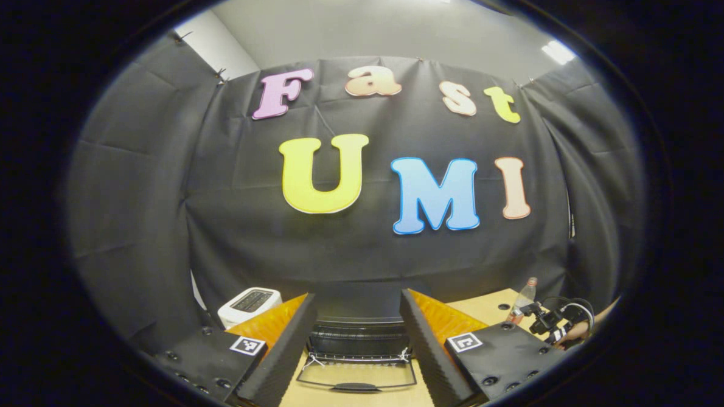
range to the electric oven near 358,344 (cm)	39.5
depth to the worktop near 480,306 (cm)	57.8
viewer distance to pixel 217,101 (cm)	71.7
3D dist the electric oven near 358,344 to the worktop near 480,306 (cm)	53.4
pixel 207,219 / pixel 403,117 distance (cm)	99.2
